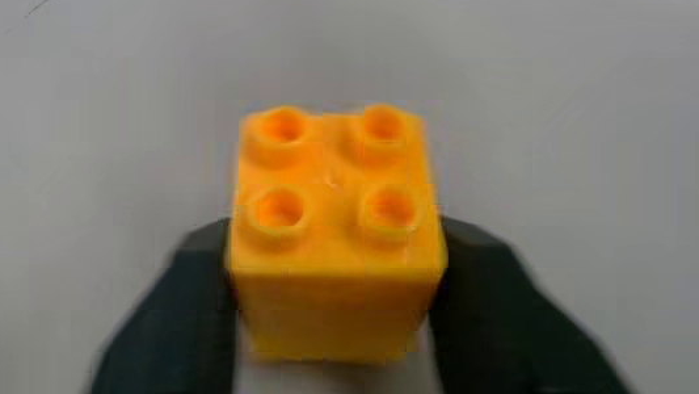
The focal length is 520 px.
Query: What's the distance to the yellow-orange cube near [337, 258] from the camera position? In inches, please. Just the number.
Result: 3.0
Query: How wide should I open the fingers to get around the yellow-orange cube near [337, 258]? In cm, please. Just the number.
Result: 3.1
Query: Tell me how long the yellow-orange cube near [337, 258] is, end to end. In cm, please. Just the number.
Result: 4.5
